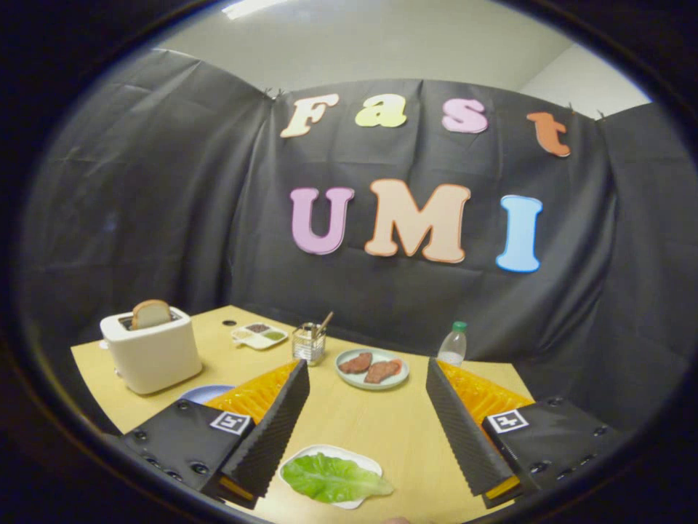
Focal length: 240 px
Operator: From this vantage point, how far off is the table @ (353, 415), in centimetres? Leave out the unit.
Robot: 40.2
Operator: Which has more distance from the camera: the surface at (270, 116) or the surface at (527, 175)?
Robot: surface at (270, 116)
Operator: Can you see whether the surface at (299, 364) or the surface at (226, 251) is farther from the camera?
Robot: surface at (226, 251)
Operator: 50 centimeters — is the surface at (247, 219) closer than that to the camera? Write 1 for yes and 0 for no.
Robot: 0
